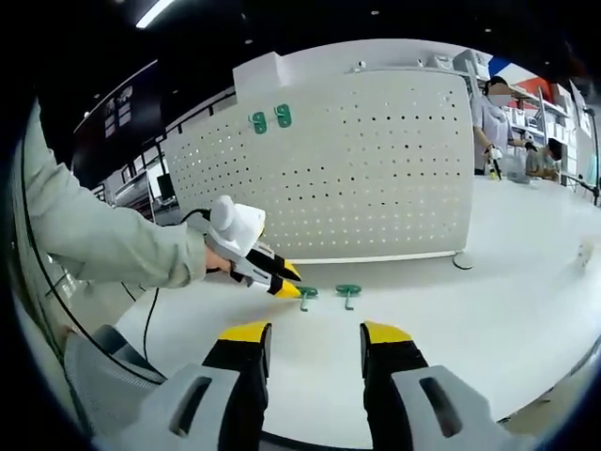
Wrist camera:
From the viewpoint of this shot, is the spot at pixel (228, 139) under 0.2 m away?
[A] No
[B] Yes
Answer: A
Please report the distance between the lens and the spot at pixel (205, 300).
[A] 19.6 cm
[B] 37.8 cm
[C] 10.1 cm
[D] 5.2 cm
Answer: B
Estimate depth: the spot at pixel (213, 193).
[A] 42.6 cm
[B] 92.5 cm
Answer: A
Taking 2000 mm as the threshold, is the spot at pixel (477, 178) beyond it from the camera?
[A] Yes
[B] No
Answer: B
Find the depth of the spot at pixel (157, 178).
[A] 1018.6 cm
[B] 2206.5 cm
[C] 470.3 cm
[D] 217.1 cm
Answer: D
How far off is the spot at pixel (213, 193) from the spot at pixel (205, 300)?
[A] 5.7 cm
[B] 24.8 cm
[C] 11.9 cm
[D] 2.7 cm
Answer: B
